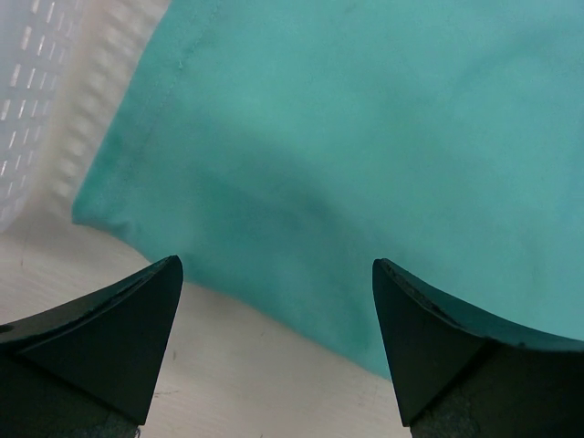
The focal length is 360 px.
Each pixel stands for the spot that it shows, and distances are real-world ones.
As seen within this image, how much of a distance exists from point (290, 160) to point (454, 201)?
8.9 centimetres

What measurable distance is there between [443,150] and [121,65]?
6.23 inches

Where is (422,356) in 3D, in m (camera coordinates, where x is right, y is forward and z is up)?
(0.035, 0.093, -0.035)

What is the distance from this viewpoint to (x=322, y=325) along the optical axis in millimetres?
195

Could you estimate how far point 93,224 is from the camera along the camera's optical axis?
0.568 ft

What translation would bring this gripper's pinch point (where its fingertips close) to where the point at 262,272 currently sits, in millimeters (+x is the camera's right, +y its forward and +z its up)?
(-9, 36, -8)

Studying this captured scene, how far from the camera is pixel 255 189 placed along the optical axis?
176mm

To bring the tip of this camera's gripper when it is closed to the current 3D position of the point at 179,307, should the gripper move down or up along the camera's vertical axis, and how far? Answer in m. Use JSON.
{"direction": "down", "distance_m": 0.026}

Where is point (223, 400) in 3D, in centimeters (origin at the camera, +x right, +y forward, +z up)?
(-3.8, 20.0, -9.9)

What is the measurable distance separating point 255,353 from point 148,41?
163 mm

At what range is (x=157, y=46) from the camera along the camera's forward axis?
6.26 inches

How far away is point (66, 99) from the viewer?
16.0 centimetres

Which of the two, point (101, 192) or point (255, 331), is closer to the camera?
point (101, 192)

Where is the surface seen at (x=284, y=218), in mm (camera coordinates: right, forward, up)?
(-3, 180, 2)

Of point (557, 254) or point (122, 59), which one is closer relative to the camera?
point (122, 59)

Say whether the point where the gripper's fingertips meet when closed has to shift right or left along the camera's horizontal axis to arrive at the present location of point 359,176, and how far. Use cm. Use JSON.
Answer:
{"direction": "right", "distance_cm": 4.0}

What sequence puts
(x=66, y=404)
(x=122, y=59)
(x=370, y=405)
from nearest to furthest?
(x=66, y=404)
(x=122, y=59)
(x=370, y=405)

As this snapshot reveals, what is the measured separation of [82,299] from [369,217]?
0.133 meters

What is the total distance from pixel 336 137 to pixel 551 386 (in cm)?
14.1

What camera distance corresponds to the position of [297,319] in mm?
193

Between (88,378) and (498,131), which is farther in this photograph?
(498,131)

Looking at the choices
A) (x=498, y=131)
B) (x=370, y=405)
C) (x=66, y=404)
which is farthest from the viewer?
(x=370, y=405)

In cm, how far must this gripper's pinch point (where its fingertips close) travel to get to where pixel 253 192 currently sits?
4.4

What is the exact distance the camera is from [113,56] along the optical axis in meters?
0.159

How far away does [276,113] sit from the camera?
169 millimetres

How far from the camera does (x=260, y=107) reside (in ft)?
0.549

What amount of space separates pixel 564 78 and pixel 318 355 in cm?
19.2
